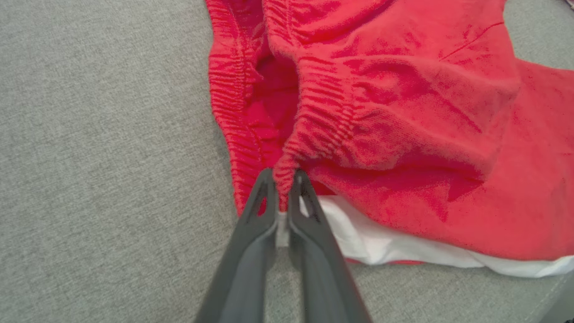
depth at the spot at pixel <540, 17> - 28.3cm
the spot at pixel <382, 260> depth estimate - 14.9cm
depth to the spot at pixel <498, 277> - 17.7cm
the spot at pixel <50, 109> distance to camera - 14.4cm
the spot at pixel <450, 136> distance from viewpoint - 14.6cm
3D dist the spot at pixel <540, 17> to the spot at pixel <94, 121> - 37.3cm
